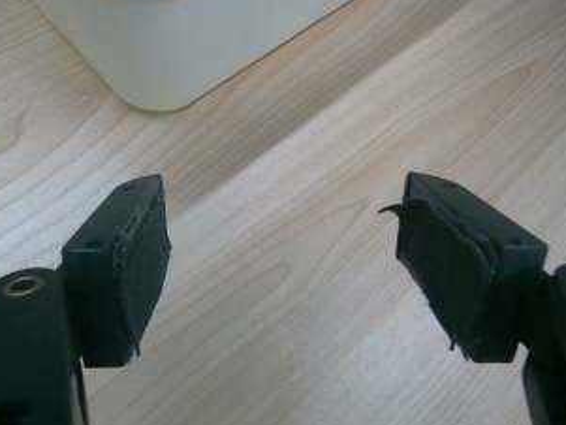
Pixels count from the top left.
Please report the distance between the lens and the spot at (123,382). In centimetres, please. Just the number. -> 15.3
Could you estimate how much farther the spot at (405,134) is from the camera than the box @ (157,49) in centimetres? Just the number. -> 6.7
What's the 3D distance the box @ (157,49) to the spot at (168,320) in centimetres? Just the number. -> 10.6
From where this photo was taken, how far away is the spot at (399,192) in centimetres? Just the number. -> 20.4
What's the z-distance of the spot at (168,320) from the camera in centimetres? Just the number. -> 16.4
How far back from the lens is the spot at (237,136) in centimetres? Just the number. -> 19.9
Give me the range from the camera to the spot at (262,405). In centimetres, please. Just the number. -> 16.0
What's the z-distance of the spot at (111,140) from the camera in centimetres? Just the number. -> 18.6
